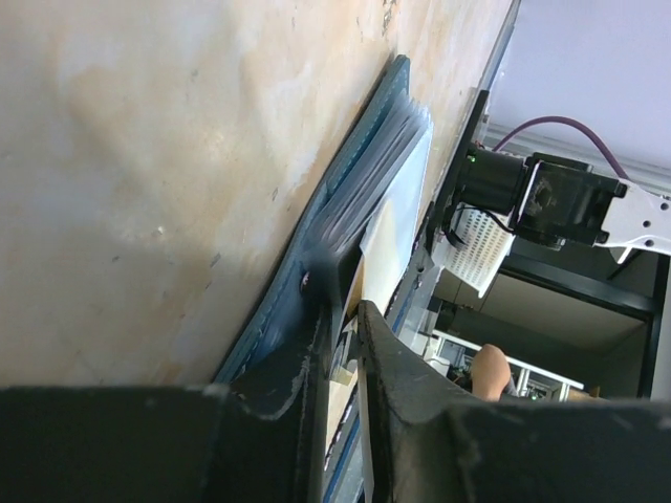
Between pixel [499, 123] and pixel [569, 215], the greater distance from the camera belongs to pixel [499, 123].
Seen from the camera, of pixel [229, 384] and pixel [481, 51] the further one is pixel [481, 51].
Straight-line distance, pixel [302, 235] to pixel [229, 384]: 2 in.
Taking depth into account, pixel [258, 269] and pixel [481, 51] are 15 in apart.
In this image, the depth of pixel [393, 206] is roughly 5 in.
